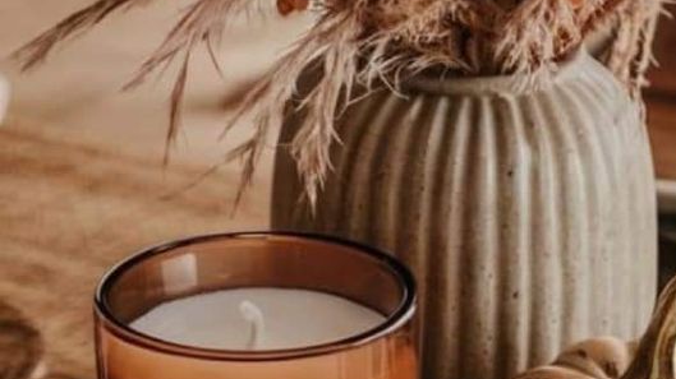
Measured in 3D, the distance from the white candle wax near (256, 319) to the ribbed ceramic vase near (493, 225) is 88 mm.
